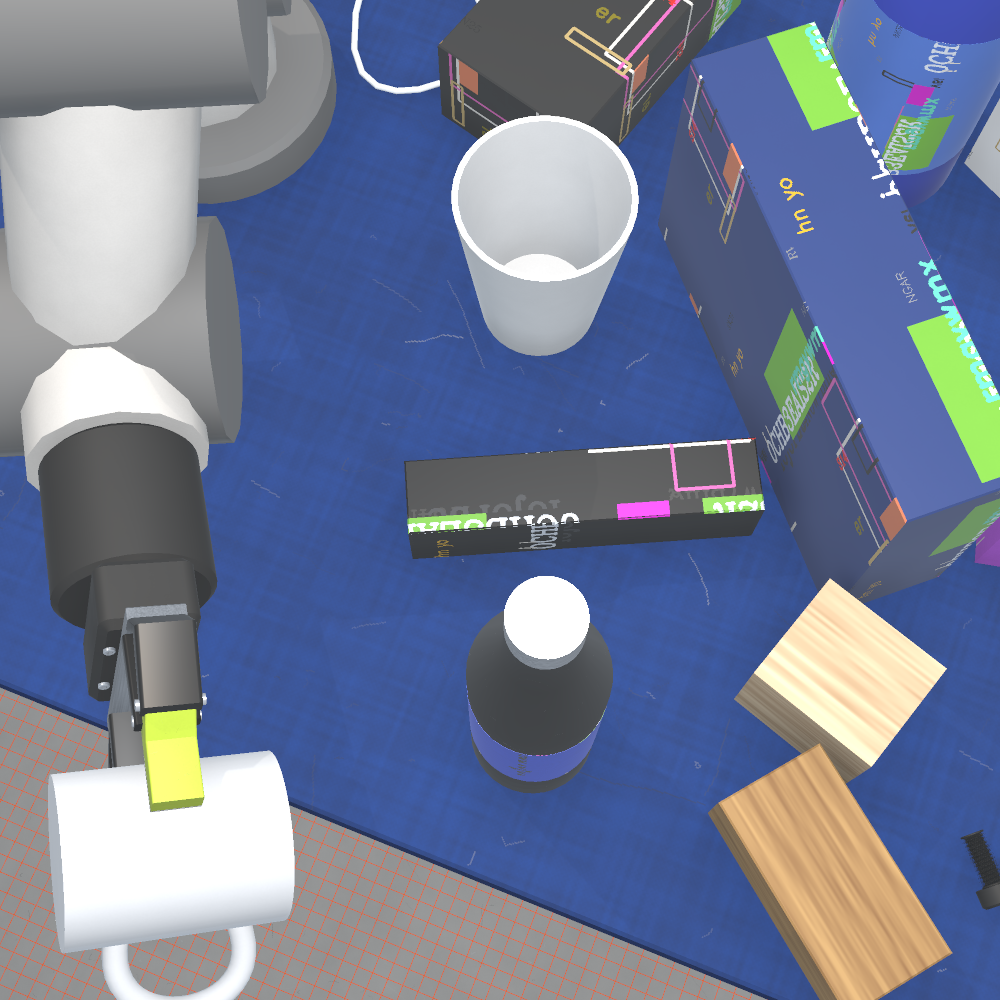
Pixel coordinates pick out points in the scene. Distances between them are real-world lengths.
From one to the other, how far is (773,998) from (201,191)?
0.506 m

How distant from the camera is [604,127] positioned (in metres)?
0.818

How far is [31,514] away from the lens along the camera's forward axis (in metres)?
0.795

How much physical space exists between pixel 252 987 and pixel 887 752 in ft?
2.656

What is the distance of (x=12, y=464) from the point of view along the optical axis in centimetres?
80.3

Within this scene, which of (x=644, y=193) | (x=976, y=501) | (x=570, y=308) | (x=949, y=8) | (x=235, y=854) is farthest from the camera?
(x=644, y=193)

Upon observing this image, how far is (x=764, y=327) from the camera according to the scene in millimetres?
726

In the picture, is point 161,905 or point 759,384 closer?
point 161,905

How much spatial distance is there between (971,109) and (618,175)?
183 millimetres

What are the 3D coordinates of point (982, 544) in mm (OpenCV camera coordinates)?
(243, 22, 777)

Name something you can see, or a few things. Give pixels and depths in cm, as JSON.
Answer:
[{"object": "cup", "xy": [543, 227], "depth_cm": 81.6}, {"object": "bottle", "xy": [537, 687], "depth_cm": 58.0}]

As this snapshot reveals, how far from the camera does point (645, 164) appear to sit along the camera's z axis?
2.822 ft

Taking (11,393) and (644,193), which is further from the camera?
(644,193)

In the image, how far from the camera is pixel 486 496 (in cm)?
75.2

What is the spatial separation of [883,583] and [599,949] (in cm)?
74.8

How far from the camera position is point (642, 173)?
858 millimetres

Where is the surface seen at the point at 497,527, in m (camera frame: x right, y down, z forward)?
(-0.001, 0.013, 0.747)

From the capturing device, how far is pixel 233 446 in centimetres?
80.7
